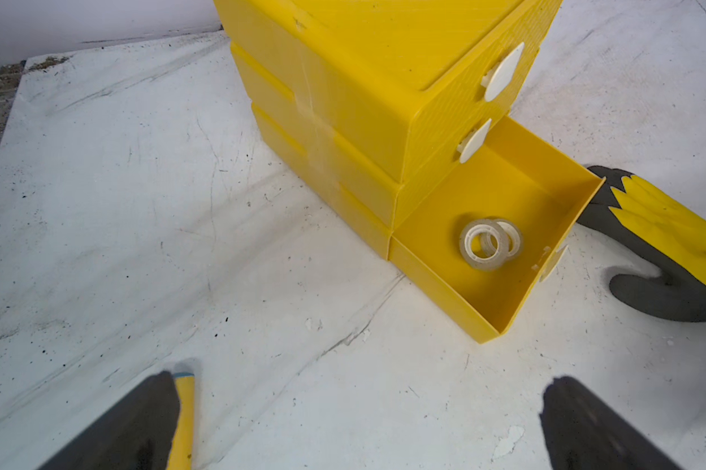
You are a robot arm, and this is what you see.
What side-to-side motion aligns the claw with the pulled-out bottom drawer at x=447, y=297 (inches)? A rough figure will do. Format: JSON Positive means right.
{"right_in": 3}

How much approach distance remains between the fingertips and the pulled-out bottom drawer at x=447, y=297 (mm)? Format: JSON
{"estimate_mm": 195}

